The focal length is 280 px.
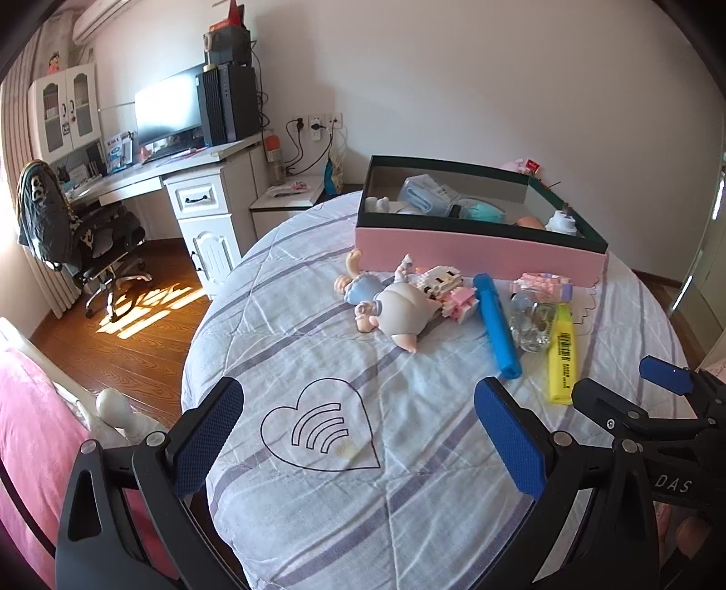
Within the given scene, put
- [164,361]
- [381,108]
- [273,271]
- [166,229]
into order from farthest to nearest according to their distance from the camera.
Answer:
1. [166,229]
2. [381,108]
3. [164,361]
4. [273,271]

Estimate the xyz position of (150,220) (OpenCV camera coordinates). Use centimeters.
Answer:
(-156.0, -59.2, 163.4)

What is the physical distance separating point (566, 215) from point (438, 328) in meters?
0.221

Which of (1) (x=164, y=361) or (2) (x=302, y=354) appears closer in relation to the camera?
(2) (x=302, y=354)

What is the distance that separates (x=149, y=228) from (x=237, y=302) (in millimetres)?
2165

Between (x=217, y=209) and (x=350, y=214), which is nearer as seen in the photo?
(x=350, y=214)

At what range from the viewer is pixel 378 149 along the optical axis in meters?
1.259

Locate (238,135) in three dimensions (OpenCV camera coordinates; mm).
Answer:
(-505, -698, 973)

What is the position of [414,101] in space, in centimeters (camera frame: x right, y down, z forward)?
(27.5, -94.0, 107.6)

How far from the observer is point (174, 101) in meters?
0.945

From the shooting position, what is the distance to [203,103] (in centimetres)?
82.8

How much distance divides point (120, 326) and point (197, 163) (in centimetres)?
104.1

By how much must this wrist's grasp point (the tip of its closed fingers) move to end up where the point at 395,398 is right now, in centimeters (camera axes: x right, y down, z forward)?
(2.4, 2.5, 2.8)

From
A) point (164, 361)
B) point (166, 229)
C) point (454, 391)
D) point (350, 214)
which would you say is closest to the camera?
point (454, 391)

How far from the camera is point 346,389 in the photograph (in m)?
0.163

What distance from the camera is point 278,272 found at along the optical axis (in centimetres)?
25.4

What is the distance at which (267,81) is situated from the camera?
103.4 cm

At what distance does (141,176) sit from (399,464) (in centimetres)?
134.5

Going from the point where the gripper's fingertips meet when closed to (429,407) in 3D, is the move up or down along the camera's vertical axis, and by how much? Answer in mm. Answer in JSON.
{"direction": "down", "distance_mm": 30}

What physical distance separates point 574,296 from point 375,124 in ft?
4.184

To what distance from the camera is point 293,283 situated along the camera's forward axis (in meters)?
0.241

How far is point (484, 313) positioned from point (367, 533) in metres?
0.169

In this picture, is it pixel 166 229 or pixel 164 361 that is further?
pixel 166 229

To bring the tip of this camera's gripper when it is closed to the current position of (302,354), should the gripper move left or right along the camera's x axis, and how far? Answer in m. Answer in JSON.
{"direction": "left", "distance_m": 0.037}

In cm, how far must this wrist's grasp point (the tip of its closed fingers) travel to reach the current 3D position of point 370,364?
4.9

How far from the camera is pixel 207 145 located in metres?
0.966

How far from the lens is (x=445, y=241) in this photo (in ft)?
0.769
